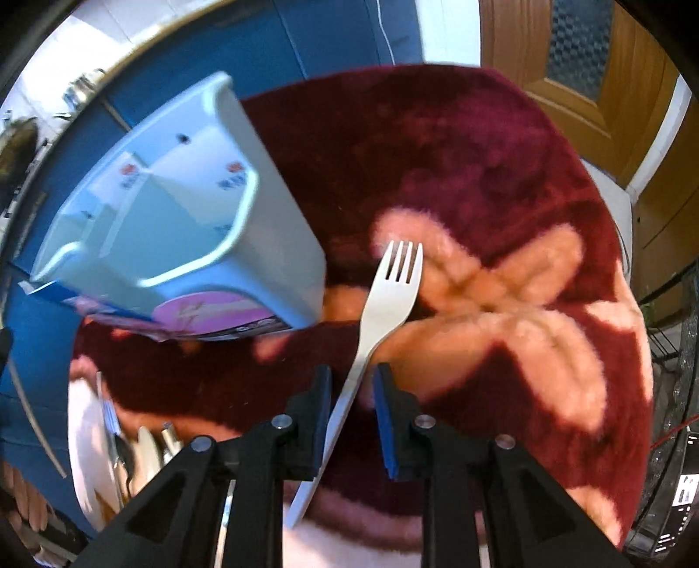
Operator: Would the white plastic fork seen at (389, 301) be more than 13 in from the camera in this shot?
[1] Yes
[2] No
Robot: [2]
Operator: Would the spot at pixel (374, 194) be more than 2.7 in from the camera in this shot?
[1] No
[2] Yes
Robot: [2]
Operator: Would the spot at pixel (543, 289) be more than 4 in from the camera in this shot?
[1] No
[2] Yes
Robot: [2]
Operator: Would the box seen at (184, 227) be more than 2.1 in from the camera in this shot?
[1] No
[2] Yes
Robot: [2]
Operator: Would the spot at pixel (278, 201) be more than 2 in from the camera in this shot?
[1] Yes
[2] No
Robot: [1]
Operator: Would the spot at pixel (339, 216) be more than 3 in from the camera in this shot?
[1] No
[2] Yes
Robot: [2]
